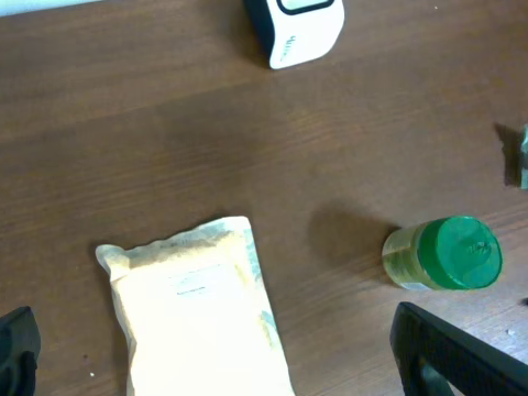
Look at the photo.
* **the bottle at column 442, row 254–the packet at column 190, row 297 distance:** 22 cm
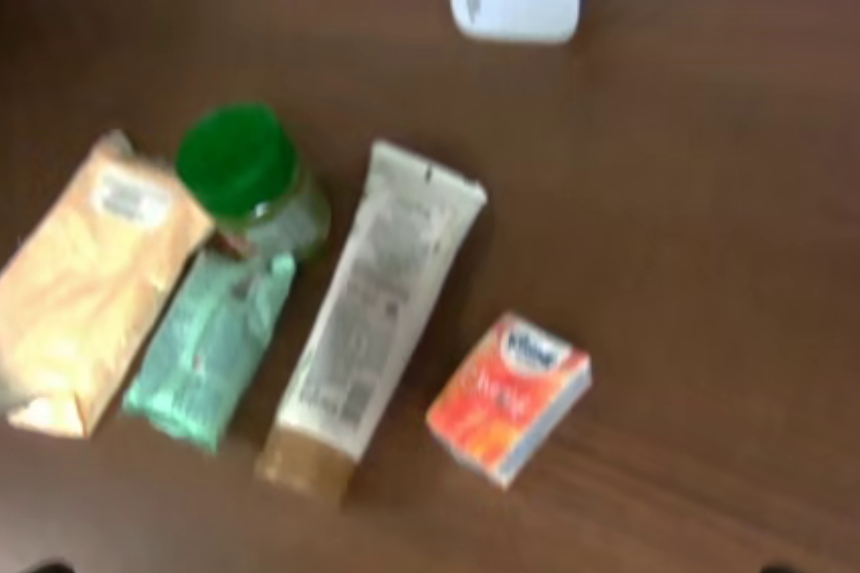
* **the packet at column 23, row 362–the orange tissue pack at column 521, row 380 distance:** 34 cm
